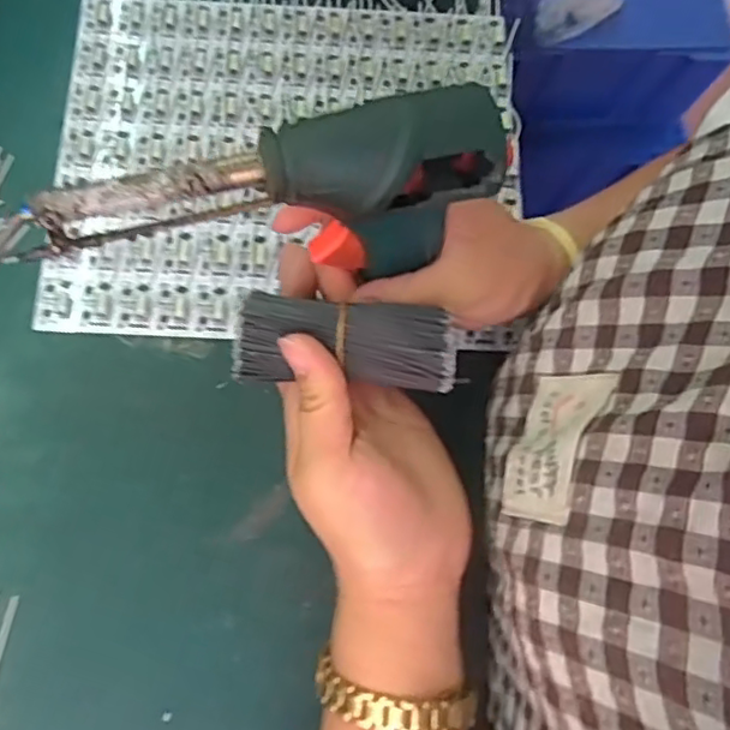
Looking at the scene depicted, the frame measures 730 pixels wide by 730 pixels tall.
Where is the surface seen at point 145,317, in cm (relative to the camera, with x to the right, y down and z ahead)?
(-12.9, -2.9, 39.3)

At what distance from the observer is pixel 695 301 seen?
0.864 feet

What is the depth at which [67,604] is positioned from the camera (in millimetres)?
345

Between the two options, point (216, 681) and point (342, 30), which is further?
point (342, 30)

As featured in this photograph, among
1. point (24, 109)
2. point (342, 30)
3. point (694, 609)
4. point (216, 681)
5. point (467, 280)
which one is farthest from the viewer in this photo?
point (342, 30)

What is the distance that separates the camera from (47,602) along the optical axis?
0.344 meters

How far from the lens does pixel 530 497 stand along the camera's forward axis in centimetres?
27.9

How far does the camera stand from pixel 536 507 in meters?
0.275

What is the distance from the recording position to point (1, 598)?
1.119 ft

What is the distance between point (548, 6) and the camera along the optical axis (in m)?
0.910

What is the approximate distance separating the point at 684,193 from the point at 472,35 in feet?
0.881

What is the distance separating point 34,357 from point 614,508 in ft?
0.983

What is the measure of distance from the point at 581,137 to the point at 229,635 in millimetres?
952

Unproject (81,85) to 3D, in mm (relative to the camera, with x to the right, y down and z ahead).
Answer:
(-188, -185, 431)

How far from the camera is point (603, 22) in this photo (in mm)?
919

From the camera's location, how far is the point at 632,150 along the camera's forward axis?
113.9cm

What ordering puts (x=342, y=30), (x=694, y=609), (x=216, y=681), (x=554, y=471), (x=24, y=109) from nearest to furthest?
1. (x=694, y=609)
2. (x=554, y=471)
3. (x=216, y=681)
4. (x=24, y=109)
5. (x=342, y=30)

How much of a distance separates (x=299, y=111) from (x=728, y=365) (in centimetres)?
30.9

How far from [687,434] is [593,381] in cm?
5.0

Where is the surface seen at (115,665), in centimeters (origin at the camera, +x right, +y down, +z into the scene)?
(-12.5, 14.7, 34.5)

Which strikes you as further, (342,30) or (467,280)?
(342,30)

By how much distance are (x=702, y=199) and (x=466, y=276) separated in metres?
0.090

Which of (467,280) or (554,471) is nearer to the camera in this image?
(554,471)
